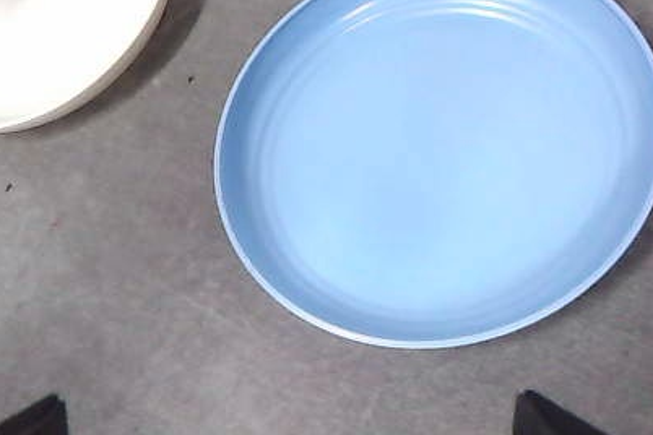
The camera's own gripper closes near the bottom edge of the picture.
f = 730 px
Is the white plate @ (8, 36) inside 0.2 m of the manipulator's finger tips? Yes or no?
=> no
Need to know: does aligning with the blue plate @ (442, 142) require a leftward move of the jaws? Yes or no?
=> no
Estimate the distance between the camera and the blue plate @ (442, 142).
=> approx. 0.345 m
